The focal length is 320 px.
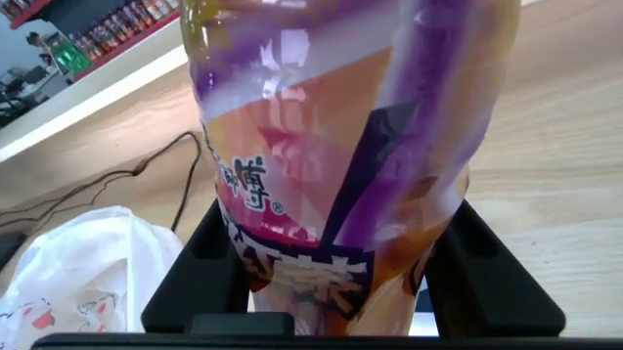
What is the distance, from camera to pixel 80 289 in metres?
0.407

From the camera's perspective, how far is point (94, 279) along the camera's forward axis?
0.410m

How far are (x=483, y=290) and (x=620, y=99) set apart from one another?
12.18 inches

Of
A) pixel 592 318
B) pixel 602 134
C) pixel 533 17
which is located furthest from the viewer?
pixel 533 17

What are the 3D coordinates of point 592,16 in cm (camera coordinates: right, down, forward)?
(29.0, -16.4, 33.0)

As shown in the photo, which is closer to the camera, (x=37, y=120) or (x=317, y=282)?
(x=317, y=282)

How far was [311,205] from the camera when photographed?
6.4cm

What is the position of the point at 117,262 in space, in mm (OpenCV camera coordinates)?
(-251, 113, 411)

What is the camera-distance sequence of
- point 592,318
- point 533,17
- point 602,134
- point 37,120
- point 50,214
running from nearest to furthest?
point 592,318 < point 602,134 < point 533,17 < point 37,120 < point 50,214

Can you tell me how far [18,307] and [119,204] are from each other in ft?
0.764

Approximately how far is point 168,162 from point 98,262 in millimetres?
219

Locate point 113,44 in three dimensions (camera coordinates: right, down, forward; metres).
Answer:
(-1.282, -0.848, 2.050)

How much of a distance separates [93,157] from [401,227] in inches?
29.81

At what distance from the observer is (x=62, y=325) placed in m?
0.388

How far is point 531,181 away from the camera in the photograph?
26.0 centimetres

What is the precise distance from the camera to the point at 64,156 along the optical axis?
0.659 metres

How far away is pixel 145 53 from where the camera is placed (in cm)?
42.7

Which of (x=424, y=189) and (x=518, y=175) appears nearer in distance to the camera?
(x=424, y=189)

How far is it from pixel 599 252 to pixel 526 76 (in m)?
0.191

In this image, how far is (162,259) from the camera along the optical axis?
33.0 centimetres

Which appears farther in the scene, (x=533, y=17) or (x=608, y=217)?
(x=533, y=17)

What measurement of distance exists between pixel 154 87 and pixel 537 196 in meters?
0.523

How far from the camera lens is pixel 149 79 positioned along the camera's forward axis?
0.385 m
